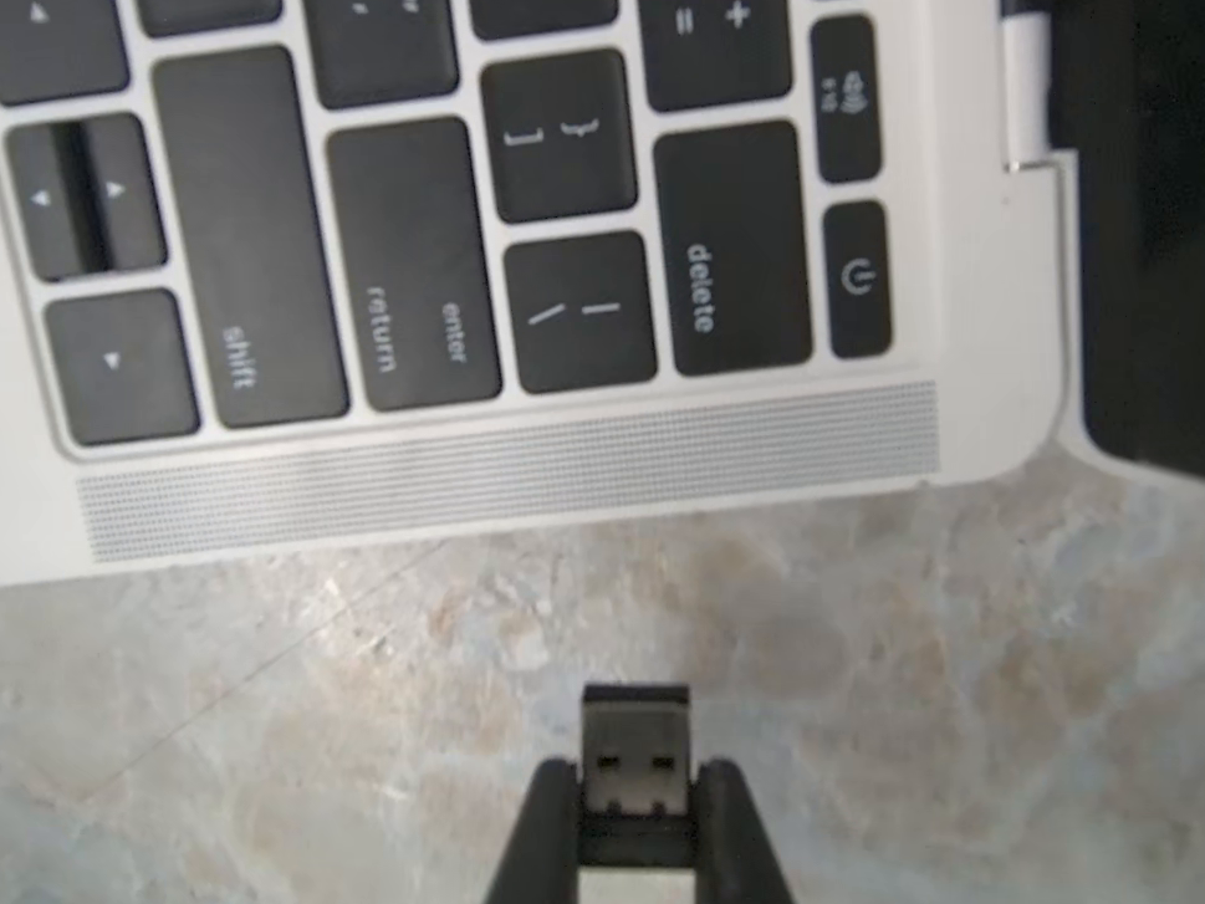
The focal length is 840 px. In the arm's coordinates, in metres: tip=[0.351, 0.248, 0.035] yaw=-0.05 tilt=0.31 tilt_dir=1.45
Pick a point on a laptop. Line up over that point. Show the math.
Laptop: pixel (291, 65)
Spot straight below the gripper: (651, 689)
Offset right in the picture ≈ -0.042 m
Offset up in the picture ≈ 0.078 m
Picture right, in the arm's axes = (cos(yaw), sin(yaw)) = (cos(-0.05), sin(-0.05)) = (0.999, -0.050)
Picture up, in the arm's axes = (-sin(yaw), cos(yaw)) = (0.050, 0.999)
Move = offset right × picture right + offset up × picture up = -0.042 × (0.999, -0.050) + 0.078 × (0.050, 0.999) = (-0.038, 0.080) m
New position = tip + move = (0.351, 0.248) + (-0.038, 0.080) = (0.313, 0.328) m
Distance to move = √((-0.038)² + 0.080²) = 0.089 m
Already lined up (within 0.02 m)? 0.089 ≥ 0.02, so no
